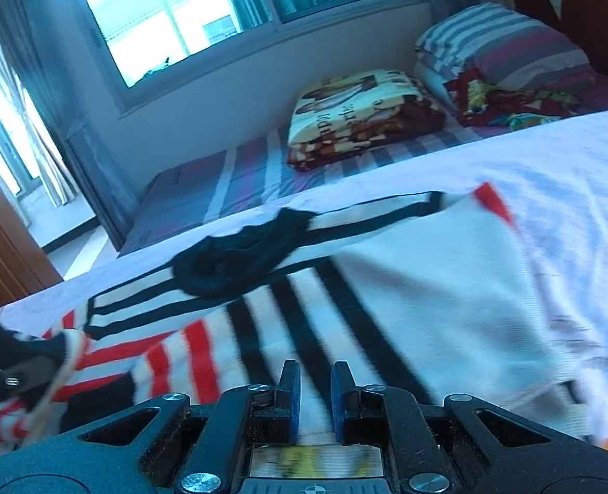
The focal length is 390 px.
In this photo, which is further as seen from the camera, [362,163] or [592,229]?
[362,163]

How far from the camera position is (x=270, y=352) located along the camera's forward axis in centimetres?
24.6

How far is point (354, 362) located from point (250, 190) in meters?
1.050

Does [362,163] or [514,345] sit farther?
[362,163]

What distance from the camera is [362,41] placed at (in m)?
1.518

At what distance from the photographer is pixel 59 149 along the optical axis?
1550 mm

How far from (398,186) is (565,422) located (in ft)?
0.913

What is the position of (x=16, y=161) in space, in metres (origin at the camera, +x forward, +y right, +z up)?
(2.982, -2.853, 0.910)

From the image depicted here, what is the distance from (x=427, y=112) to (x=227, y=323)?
39.67 inches

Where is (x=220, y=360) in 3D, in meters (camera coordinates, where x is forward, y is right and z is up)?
(0.256, -0.059, -0.079)

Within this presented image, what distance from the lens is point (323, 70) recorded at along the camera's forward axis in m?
1.575

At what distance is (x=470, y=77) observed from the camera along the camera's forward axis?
1.069m

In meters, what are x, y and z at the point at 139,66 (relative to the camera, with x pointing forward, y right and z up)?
(1.685, -0.839, 0.930)

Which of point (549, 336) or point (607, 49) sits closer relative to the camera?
point (549, 336)

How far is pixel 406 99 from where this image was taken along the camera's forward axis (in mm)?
1060

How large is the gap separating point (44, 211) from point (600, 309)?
405.0 centimetres

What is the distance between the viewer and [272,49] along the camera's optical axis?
1.531 meters

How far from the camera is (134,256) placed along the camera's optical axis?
18.17 inches

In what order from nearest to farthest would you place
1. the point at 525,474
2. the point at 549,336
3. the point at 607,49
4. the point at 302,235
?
the point at 525,474 → the point at 549,336 → the point at 302,235 → the point at 607,49

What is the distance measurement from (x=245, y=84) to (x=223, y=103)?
13.1 centimetres

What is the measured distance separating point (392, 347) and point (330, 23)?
1638 millimetres

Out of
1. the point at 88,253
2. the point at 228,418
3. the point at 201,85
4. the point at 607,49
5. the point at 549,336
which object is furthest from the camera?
the point at 88,253

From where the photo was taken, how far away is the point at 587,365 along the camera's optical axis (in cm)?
15.7
